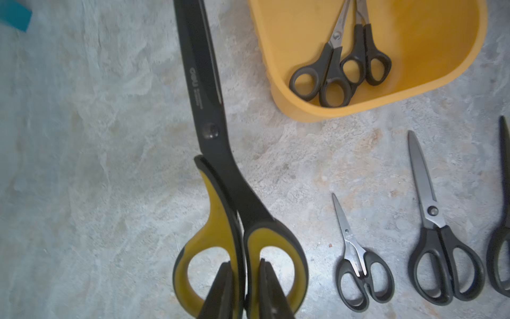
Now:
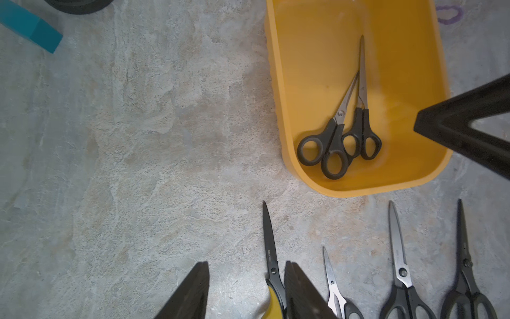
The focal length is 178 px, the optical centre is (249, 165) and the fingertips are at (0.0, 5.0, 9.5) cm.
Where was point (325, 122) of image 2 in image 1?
[319, 50]
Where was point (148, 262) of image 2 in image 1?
[146, 229]
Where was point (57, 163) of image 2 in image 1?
[46, 142]
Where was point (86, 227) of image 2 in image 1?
[82, 201]
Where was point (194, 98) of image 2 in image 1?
[169, 51]
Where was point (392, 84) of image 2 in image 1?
out of view
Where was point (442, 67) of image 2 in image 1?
out of view
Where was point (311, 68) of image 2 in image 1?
out of view
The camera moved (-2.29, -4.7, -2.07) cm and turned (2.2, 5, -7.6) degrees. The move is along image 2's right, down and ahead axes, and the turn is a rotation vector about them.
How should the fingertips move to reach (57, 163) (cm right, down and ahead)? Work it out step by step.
In image 1: (46, 142)
Lens distortion: small
Without the rotation = (46, 142) rotated by (-2.2, -5, 7.6) degrees = (13, 116)
Shift in y = 116 - 163 = -47 px
Pixels from centre = 116 - 165 = -49 px
Depth = (focal length × move down - pixels from centre × move ahead) / shift = (178 × (-4.7) - (-49) × (-2.07)) / (-47) = (-836.6 - 101.43) / (-47) = -938.03 / (-47) = 20.0 cm
Right of the camera = (x - centre x) × depth / focal length = (57 - 249) × 20.0 / 178 = -21.6 cm
Down from the camera = (y - centre y) × depth / focal length = (163 - 165) × 20.0 / 178 = -0.2 cm
Offset = (right, down, depth) - fingertips = (-21.6, -0.2, 20.0) - (0.0, 5.0, 9.5) = (-21.6, -5.2, 10.5) cm
If I closed now, would that point be between the fingertips? no
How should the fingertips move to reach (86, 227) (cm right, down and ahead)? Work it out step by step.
In image 1: (82, 201)
Lens distortion: small
Without the rotation = (82, 201) rotated by (-2.2, -5, 7.6) degrees = (45, 186)
Shift in x = 45 - 86 = -41 px
Pixels from centre = 45 - 249 = -204 px
Depth = (focal length × move right - pixels from centre × move ahead) / shift = (178 × (-2.29) - (-204) × (-2.07)) / (-41) = (-407.62 - 422.28) / (-41) = -829.9 / (-41) = 20.2 cm
Right of the camera ≈ -18.4 cm
Down from the camera ≈ 6.5 cm
Offset = (right, down, depth) - fingertips = (-18.4, 6.5, 20.2) - (0.0, 5.0, 9.5) = (-18.4, 1.5, 10.7) cm
If I closed now, would that point be between the fingertips? no
